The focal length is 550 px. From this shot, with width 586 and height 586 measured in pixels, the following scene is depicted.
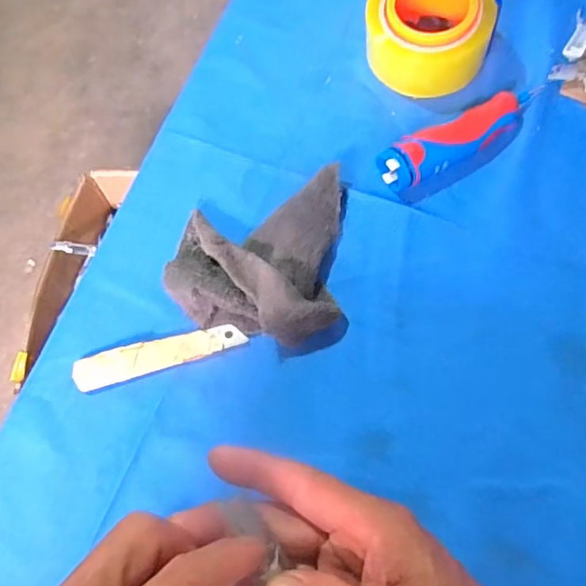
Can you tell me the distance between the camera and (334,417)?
13.68 inches

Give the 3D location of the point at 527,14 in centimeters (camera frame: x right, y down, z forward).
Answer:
(21.6, -25.6, 50.6)

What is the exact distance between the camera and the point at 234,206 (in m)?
0.439

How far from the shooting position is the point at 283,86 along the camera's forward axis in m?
0.491

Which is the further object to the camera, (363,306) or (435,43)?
(435,43)

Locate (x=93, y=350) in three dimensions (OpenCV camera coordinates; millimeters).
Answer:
(-137, 40, 386)

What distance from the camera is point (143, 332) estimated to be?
39.1 centimetres

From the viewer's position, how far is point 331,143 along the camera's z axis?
0.461 metres

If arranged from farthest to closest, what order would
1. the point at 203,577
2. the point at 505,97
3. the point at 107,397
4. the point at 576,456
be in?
the point at 505,97 → the point at 107,397 → the point at 576,456 → the point at 203,577

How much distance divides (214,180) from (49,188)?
0.891 m

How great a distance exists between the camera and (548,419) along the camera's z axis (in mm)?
341

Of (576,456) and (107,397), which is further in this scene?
(107,397)

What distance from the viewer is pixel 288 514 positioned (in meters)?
0.258

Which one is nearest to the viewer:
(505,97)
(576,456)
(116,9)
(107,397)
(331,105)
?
(576,456)

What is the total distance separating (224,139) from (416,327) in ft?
0.756

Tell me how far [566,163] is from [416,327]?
0.189 m

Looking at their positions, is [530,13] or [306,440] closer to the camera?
[306,440]

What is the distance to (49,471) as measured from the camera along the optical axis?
13.84 inches

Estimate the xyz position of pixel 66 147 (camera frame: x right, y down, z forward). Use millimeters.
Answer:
(-485, -312, 1230)

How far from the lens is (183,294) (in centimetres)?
38.0

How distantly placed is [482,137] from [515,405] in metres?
0.211

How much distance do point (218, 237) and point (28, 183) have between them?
0.993 m

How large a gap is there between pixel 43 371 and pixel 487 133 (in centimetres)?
37.1
